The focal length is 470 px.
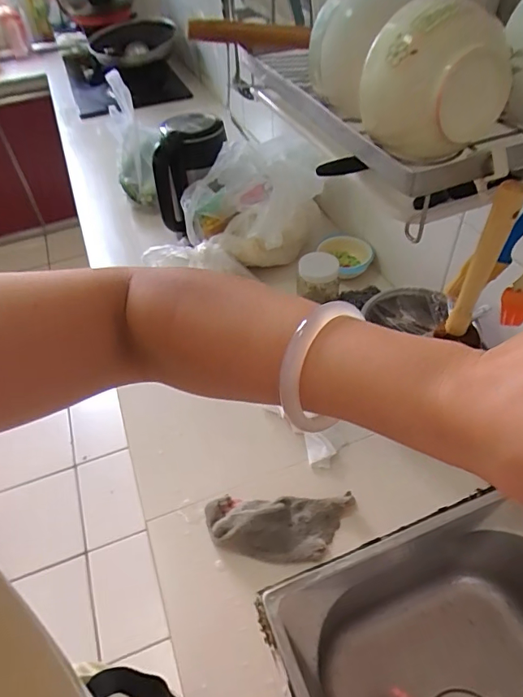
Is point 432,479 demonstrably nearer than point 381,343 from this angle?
No

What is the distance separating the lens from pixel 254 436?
70.3 cm

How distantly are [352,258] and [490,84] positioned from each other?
652 mm

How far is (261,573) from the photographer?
0.567 m

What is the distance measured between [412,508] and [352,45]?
533mm

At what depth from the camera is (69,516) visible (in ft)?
4.609

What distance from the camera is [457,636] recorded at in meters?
0.688

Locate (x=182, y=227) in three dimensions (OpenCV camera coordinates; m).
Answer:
(-0.167, -0.254, 0.985)

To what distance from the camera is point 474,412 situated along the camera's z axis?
0.178m

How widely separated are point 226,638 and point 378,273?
704 mm

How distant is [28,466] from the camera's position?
4.860 feet

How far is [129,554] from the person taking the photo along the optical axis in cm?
132.9

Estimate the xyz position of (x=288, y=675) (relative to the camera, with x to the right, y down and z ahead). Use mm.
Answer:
(29, 345, 495)

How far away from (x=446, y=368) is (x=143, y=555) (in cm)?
134.6

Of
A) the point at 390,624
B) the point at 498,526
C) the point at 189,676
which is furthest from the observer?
the point at 390,624

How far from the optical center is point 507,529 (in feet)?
1.973

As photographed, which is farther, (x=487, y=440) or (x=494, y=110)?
(x=494, y=110)

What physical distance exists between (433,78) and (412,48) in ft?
0.086

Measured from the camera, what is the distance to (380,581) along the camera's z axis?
0.675m

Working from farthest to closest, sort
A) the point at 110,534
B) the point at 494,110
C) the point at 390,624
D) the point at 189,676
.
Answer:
the point at 110,534, the point at 390,624, the point at 189,676, the point at 494,110

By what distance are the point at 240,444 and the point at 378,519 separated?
0.217 metres

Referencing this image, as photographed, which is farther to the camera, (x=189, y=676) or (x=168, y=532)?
(x=168, y=532)

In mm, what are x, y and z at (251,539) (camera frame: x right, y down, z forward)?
(-12, 235, 576)
